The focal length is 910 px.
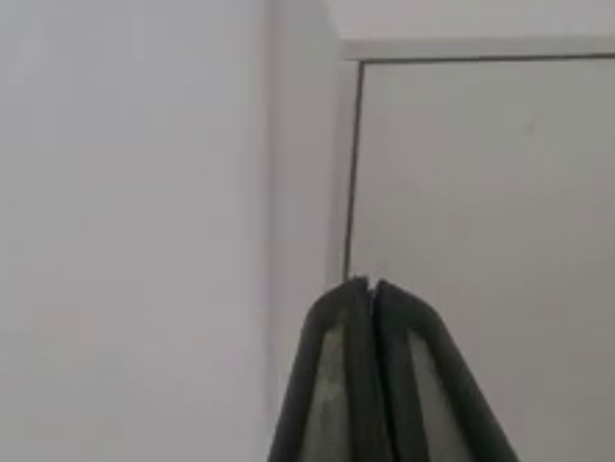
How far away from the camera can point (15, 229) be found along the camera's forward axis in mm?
787

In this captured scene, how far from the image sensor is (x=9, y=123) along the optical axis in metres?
0.734

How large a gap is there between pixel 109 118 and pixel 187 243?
0.445 ft

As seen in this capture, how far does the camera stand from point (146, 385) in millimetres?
910

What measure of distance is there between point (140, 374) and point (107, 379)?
0.034 meters

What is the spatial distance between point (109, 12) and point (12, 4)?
69 mm

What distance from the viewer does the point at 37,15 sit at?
27.20 inches

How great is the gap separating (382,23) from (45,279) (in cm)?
50.8

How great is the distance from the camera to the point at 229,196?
0.797 metres

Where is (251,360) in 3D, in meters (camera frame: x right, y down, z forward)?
(-0.057, 0.132, 0.909)

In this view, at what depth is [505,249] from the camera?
0.480 m

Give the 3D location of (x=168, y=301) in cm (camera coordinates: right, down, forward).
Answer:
(-13.1, 6.8, 85.3)

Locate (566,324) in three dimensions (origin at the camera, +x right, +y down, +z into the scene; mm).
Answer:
(149, 54, 522)

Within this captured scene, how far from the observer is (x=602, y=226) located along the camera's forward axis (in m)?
0.484

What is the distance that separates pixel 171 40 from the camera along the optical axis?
714 mm

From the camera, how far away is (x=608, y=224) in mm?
483
